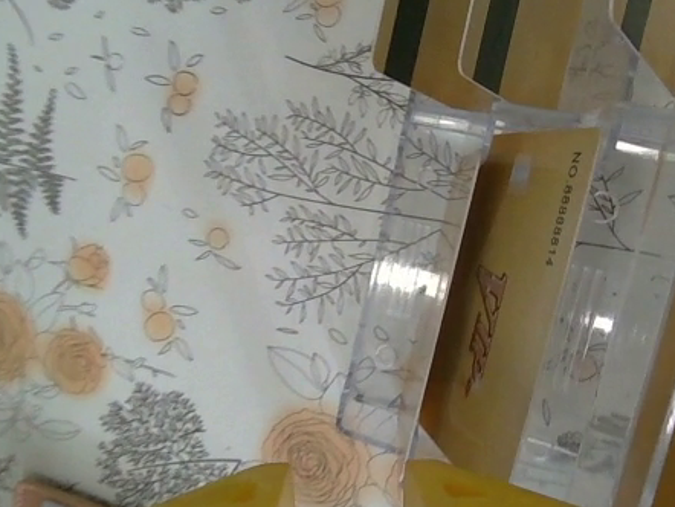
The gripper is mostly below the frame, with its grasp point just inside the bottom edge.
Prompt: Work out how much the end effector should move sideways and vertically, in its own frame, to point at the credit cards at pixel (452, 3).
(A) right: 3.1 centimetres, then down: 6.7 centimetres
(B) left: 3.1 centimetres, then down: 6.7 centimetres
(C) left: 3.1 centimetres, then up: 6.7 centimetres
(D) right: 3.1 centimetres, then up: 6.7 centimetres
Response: (D) right: 3.1 centimetres, then up: 6.7 centimetres

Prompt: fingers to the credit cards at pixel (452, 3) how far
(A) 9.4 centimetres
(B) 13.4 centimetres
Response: (B) 13.4 centimetres

